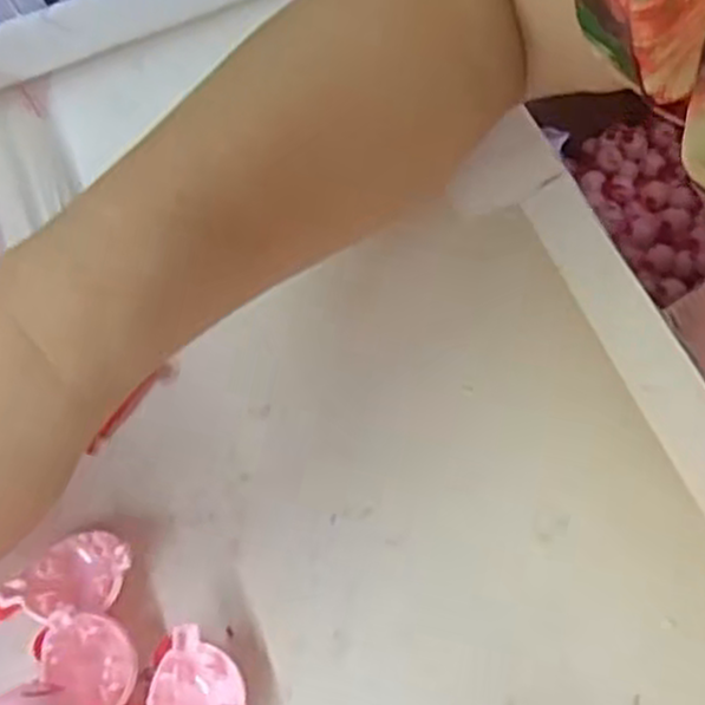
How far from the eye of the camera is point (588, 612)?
0.892ft

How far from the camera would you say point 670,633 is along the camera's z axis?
10.39 inches

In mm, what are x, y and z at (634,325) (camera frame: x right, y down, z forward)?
(104, -10, 311)

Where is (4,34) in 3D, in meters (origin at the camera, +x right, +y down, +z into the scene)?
(-0.152, -0.141, 0.397)

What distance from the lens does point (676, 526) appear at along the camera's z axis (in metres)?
0.277

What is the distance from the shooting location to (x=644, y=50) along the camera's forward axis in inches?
9.67

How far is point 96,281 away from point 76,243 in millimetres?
13

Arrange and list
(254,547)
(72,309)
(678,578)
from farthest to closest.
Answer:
(254,547)
(678,578)
(72,309)

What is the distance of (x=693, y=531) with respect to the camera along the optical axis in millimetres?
275

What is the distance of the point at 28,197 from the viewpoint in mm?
392

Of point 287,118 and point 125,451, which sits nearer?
point 287,118

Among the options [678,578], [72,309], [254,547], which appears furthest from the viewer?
[254,547]

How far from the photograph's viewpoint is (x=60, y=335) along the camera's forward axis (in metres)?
0.239

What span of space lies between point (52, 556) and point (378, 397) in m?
0.121

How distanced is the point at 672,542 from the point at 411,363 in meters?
0.110

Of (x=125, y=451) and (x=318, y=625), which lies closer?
(x=318, y=625)

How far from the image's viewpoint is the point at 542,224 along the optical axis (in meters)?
0.338

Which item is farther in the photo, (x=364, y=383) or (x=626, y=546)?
(x=364, y=383)

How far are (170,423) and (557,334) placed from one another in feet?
0.478

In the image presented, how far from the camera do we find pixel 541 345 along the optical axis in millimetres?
315

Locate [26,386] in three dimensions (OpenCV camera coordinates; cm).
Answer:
(-8.4, 0.8, 23.9)

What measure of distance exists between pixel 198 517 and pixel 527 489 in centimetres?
11.3

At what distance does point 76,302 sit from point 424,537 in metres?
0.133
